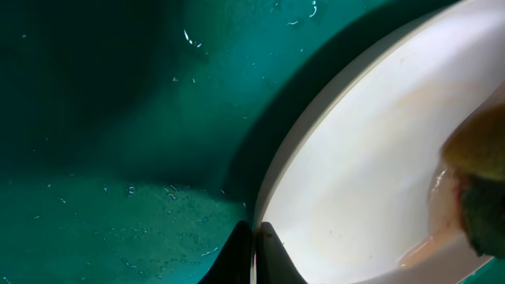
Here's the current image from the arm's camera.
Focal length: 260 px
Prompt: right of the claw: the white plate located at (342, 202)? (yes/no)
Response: Yes.

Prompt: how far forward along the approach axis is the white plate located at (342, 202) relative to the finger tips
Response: 2.6 centimeters.

